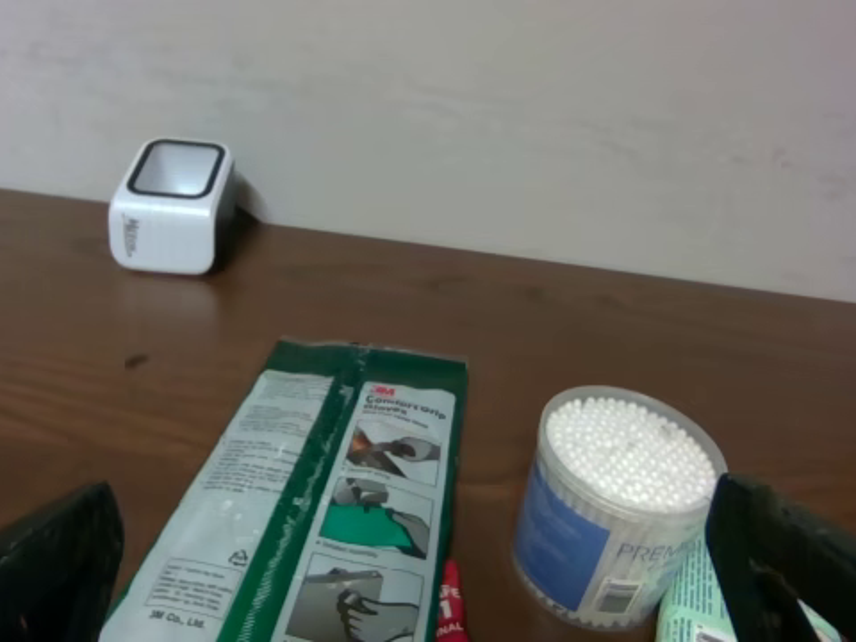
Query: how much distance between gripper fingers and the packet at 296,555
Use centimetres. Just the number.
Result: 18.5
